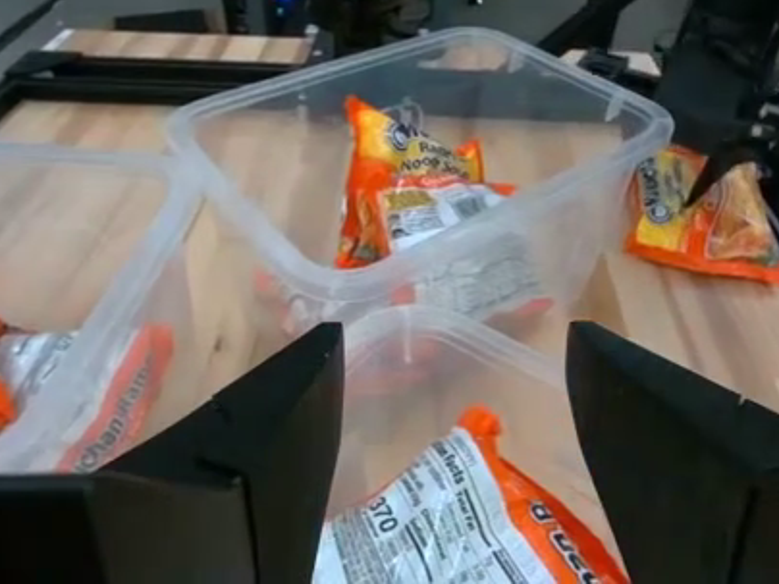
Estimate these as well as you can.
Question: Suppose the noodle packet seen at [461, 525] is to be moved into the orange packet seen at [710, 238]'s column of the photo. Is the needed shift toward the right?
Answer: Yes

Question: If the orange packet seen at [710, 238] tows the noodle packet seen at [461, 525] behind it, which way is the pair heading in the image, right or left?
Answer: Right

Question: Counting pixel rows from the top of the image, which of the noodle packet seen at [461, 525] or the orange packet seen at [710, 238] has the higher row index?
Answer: The noodle packet

